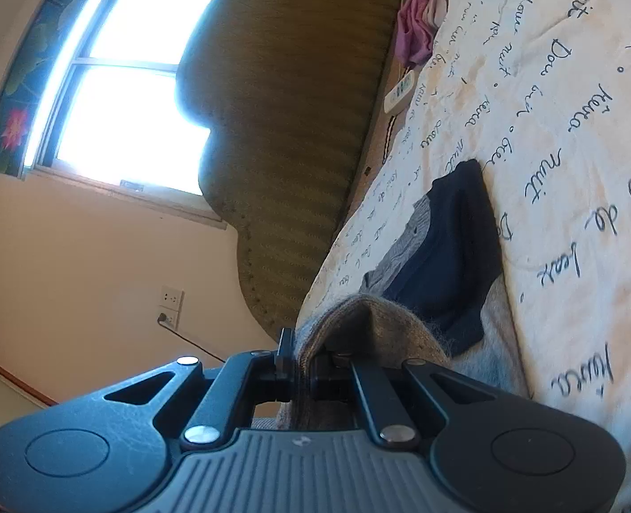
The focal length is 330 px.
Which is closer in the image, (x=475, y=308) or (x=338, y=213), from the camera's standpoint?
(x=475, y=308)

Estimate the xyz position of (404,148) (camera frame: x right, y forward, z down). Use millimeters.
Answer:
(141, 494, -169)

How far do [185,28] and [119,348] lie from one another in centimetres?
140.3

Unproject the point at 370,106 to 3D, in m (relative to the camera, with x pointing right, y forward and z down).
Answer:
(0.206, 1.116, -0.545)

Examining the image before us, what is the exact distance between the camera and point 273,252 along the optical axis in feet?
3.769

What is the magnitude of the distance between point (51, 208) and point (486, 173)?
1563mm

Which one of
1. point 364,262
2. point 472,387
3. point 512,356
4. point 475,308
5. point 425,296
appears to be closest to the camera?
point 472,387

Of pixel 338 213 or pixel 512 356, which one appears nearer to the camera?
pixel 512 356

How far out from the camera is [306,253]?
1.153 metres

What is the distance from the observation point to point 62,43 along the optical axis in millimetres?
981

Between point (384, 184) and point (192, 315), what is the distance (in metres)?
0.932

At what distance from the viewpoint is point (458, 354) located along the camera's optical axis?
22.2cm

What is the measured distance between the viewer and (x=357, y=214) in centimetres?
69.4

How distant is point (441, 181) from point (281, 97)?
0.942m

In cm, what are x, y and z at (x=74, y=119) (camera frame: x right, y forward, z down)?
(-110.4, 113.6, -64.1)

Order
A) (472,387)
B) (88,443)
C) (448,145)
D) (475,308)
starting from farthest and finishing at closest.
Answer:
(448,145)
(475,308)
(472,387)
(88,443)

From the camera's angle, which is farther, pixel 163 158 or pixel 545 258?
pixel 163 158

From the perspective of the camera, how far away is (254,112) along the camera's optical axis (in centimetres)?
109.0

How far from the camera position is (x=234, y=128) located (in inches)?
43.07

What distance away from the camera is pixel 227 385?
0.074 m

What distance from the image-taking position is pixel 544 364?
136 millimetres

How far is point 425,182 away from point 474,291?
8.07 inches

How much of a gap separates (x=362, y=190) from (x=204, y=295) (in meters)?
0.684
